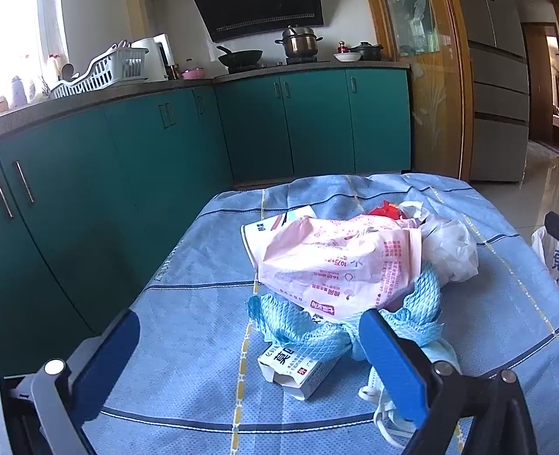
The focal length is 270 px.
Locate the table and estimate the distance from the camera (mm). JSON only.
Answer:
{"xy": [180, 393], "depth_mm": 171}

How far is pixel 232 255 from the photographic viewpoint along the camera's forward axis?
0.338m

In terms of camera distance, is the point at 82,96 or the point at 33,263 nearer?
the point at 33,263

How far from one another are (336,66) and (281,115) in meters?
0.485

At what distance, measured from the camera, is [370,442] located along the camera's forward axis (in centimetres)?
12.7

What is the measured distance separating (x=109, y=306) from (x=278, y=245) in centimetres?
59.1

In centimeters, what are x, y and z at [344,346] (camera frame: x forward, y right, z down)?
(15.8, 4.4, 7.5)

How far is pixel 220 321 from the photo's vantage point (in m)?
0.242

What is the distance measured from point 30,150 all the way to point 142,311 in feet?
1.434

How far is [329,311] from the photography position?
0.670 feet

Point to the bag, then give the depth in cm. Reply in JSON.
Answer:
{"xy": [338, 270], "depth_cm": 19.0}

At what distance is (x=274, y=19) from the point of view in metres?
1.601

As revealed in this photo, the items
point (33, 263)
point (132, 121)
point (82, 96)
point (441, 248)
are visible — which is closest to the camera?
point (441, 248)

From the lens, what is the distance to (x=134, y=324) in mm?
92

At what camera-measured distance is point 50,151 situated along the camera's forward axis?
408 millimetres

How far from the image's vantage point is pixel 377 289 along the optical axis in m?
0.181

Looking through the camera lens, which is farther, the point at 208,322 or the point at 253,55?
the point at 253,55

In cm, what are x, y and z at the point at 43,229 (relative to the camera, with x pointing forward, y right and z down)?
(39.3, -47.6, 0.0)

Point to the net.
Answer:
[303,336]

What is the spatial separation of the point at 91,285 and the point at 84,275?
37 mm
